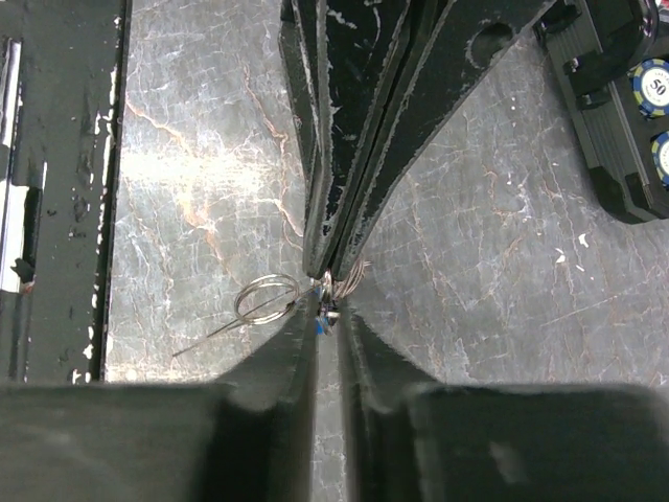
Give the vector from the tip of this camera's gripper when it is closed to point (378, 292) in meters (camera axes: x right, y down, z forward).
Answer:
(0.034, 0.013, 0.177)

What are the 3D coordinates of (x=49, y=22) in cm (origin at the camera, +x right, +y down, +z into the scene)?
(-19.4, -15.6, 30.4)

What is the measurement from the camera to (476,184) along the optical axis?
0.345 metres

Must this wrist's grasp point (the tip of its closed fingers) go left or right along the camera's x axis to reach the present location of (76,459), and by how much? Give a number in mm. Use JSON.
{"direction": "left", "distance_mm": 16}

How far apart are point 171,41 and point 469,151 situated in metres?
0.232

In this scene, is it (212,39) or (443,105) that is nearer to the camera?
(443,105)

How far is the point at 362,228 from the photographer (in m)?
0.120

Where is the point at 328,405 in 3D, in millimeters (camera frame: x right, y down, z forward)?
(-4, 107, 314)

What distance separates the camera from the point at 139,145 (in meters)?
0.309

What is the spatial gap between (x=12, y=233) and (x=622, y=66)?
0.405m

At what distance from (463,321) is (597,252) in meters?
0.126

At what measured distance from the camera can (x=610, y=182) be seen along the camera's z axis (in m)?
0.327

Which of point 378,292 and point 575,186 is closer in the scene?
point 378,292

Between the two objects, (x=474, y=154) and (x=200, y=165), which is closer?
(x=200, y=165)

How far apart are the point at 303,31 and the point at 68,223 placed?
25.1 centimetres

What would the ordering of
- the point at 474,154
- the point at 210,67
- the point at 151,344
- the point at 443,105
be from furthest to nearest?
the point at 474,154 > the point at 210,67 > the point at 151,344 > the point at 443,105

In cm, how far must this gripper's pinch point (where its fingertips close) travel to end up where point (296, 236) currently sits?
17.5

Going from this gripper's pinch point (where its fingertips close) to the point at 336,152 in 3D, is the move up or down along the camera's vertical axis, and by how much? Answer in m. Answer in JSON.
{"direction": "up", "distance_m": 0.040}

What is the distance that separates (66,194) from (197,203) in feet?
0.279

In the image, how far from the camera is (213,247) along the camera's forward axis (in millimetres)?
311

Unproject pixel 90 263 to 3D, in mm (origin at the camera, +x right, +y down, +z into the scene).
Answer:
(-162, 8, 298)

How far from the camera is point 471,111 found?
1.147 ft

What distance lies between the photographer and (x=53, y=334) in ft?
0.951

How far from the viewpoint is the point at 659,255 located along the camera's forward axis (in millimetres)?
366

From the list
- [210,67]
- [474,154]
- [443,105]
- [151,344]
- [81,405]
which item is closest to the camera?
[81,405]

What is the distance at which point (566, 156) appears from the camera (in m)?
0.359
